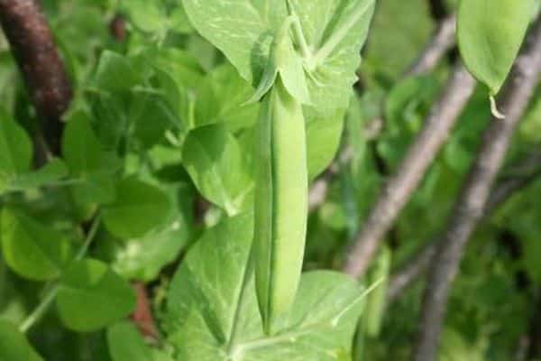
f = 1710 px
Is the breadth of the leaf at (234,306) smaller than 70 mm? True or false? True.
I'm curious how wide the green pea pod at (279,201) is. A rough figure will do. Just about 14 mm.
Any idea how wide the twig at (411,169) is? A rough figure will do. 10 mm
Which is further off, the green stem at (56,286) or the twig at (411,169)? The twig is further away.
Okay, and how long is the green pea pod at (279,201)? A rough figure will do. That's around 71 mm.
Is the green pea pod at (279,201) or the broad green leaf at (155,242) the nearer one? The closer one is the green pea pod.
